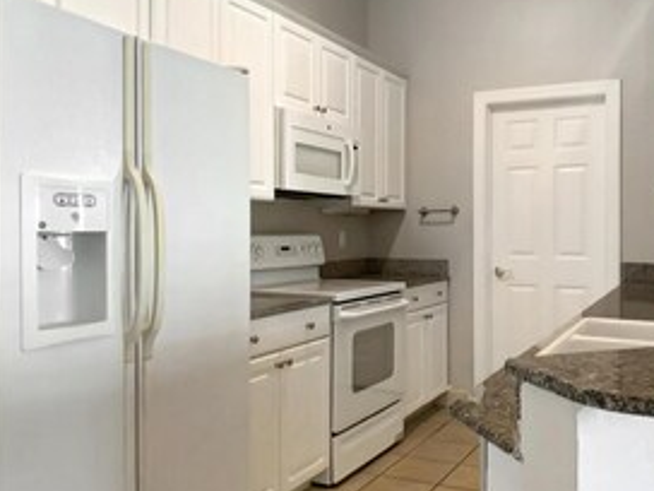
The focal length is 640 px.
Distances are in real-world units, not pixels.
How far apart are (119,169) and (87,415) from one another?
2.12 ft

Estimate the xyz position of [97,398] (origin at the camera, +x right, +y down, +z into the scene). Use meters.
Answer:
(-0.58, 0.39, 1.78)

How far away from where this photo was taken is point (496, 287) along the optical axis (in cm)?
412

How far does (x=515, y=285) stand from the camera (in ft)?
13.3

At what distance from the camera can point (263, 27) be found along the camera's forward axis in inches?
124

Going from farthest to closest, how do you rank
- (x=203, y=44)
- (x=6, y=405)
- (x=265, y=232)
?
(x=265, y=232) > (x=203, y=44) > (x=6, y=405)

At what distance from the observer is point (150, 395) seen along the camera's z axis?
1.92 m

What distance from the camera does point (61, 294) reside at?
1796 millimetres

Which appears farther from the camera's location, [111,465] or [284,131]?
[284,131]

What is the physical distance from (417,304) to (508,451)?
2802 millimetres

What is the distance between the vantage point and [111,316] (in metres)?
1.82

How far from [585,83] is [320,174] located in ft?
5.78

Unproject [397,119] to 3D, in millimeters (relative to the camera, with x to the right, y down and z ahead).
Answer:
(508, -859, 4280)

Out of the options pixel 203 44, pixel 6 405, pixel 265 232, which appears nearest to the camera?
pixel 6 405

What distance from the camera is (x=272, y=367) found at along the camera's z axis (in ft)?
8.57

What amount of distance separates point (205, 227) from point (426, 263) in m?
2.46

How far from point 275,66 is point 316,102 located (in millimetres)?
364

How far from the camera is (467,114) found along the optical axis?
4148mm

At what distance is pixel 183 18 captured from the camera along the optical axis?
8.98 feet

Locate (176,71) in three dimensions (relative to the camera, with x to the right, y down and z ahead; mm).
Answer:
(-428, -522, 1977)

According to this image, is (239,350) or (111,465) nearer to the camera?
(111,465)

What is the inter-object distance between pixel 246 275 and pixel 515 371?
146cm

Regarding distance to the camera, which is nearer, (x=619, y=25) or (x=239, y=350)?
(x=239, y=350)
